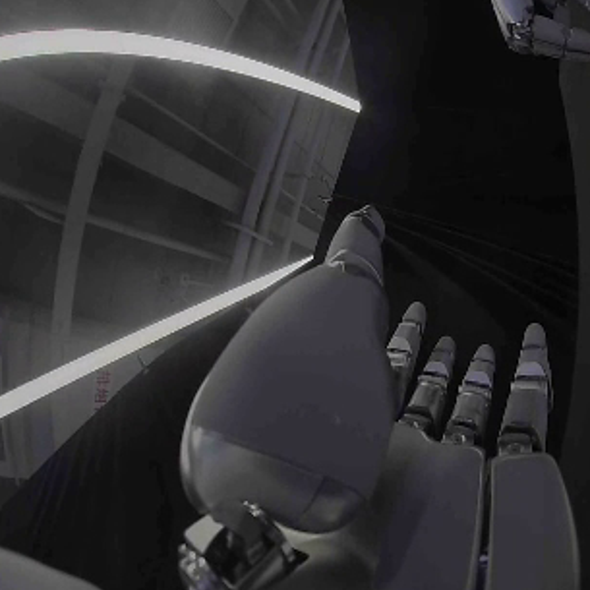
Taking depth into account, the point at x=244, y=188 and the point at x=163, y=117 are 3 feet apart.
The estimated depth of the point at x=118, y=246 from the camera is 6 feet.
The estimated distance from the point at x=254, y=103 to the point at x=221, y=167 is 2 feet.
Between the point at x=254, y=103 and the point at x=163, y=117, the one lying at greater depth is the point at x=254, y=103.
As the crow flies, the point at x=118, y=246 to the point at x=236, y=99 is 5 feet.
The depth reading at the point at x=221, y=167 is 7 feet.
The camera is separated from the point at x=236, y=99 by 7 feet.
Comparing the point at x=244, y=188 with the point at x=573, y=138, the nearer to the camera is the point at x=573, y=138.
